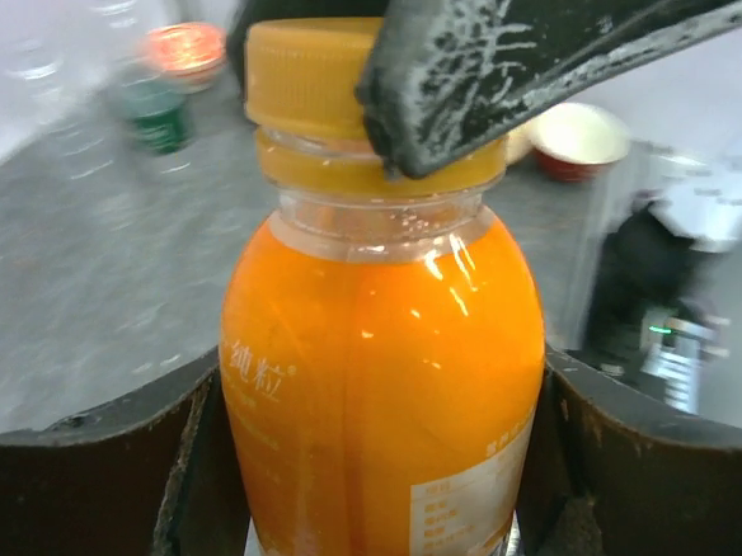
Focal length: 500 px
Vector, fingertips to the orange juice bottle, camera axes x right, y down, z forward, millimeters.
(0, -7, -78)
